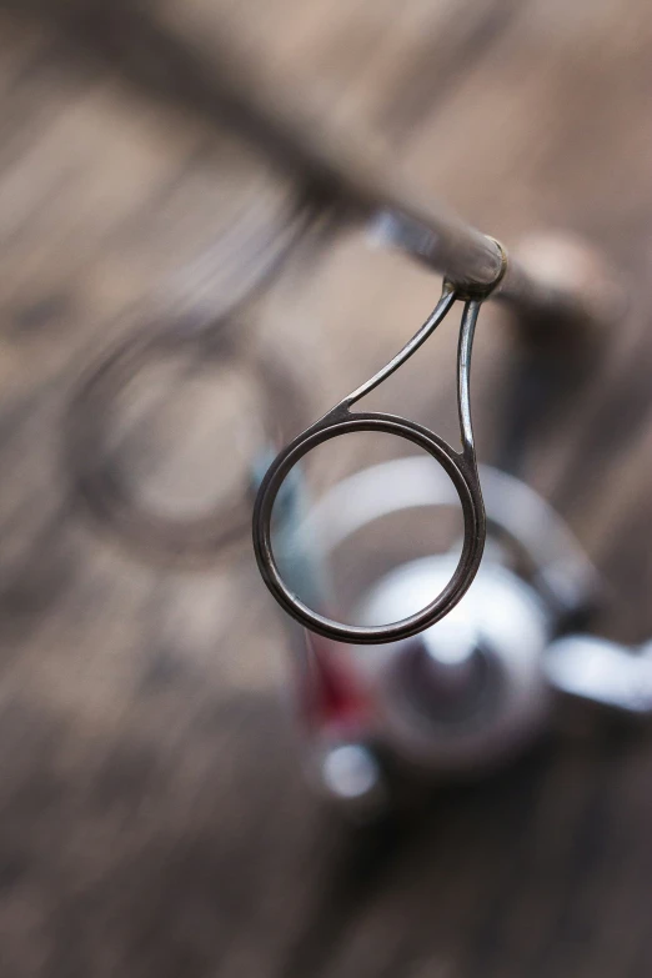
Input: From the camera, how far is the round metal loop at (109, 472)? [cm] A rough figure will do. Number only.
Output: 17
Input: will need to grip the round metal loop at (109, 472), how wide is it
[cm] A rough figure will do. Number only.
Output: 3
